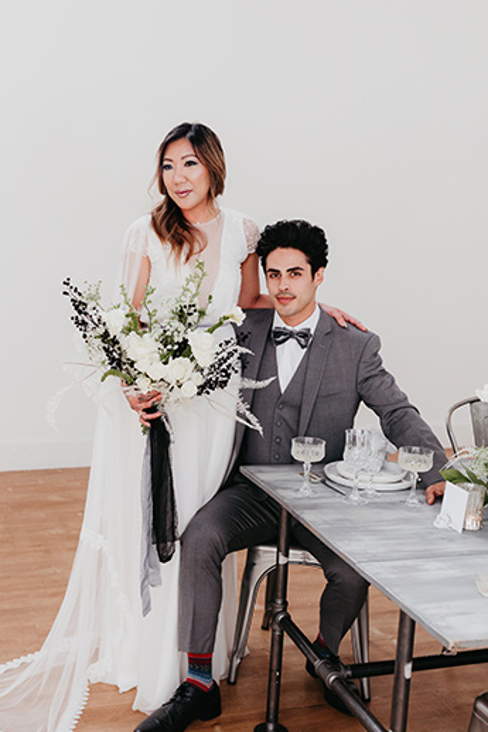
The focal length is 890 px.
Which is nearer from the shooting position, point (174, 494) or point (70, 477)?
point (174, 494)

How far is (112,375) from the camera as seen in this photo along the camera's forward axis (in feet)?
8.14

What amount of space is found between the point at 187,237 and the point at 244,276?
1.04 ft

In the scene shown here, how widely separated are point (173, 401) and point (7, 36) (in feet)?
11.1

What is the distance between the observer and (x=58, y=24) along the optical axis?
5041mm

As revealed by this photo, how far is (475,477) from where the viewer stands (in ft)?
7.41

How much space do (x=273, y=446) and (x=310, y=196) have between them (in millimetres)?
3284

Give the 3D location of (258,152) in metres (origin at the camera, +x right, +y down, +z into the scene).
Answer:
(0.09, -1.36, 5.58)

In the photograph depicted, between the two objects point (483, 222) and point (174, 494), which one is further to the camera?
point (483, 222)

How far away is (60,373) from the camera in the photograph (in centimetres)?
529

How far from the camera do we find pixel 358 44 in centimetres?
569

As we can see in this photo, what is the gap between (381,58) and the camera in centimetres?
576

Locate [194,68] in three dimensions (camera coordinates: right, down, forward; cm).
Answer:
(-30, -182, 534)

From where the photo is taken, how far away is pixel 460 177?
19.9 ft

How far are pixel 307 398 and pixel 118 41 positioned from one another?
3.28 metres

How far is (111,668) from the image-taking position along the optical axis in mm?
2786

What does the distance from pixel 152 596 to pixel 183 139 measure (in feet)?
4.69

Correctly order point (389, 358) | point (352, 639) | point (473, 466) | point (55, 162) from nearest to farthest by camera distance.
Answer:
1. point (473, 466)
2. point (352, 639)
3. point (55, 162)
4. point (389, 358)

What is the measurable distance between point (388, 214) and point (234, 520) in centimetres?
375

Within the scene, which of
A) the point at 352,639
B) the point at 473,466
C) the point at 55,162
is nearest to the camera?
the point at 473,466

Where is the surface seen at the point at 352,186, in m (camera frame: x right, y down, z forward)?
(0.72, -1.19, 5.82)

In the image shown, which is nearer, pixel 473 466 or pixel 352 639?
pixel 473 466

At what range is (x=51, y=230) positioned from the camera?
17.1 ft
